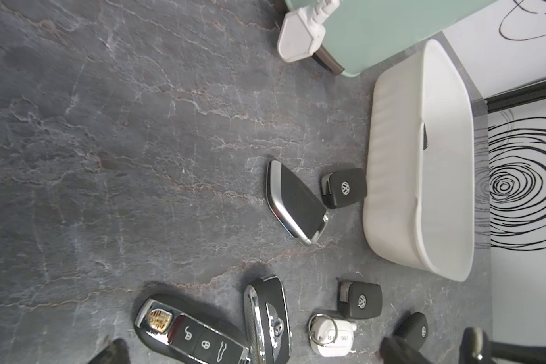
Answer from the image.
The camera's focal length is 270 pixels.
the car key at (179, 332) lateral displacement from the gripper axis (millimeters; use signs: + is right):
-43
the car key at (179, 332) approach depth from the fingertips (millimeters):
42
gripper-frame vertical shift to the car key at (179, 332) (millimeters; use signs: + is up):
-46
